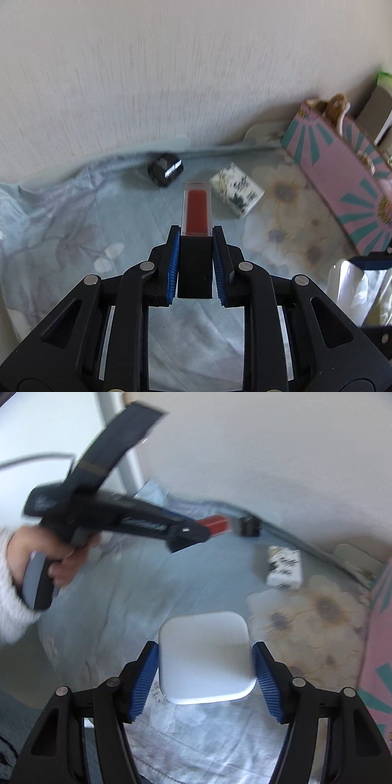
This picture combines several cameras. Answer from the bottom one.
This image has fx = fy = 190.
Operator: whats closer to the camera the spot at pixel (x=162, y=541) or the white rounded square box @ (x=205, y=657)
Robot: the white rounded square box @ (x=205, y=657)
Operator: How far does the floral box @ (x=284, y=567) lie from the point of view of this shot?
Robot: 21.2 cm
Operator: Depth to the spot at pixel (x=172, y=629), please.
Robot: 11.3 cm
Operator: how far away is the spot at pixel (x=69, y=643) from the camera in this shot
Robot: 20.7 cm
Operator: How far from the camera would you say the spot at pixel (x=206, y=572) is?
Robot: 24.7 cm
